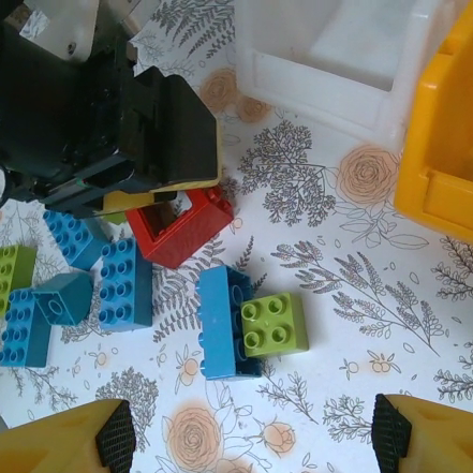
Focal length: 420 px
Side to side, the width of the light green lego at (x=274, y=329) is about 3.5cm.
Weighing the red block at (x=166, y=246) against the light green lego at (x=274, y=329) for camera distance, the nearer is the light green lego.
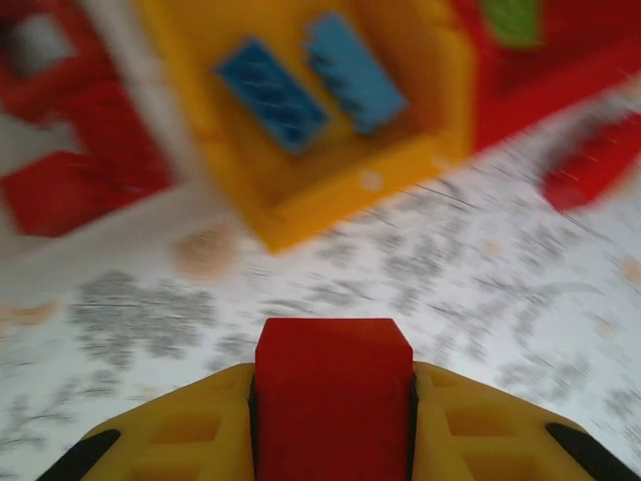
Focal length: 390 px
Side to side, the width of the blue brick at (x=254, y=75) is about 3.0cm.
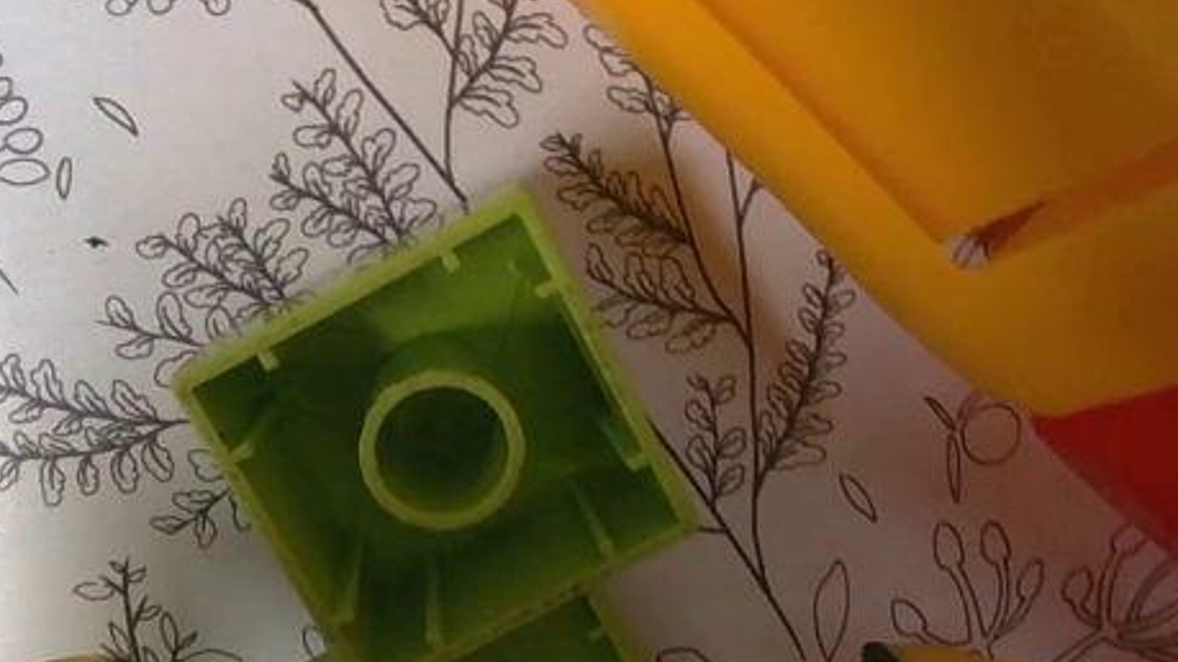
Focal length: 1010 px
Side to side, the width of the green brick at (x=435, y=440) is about 3.1cm.
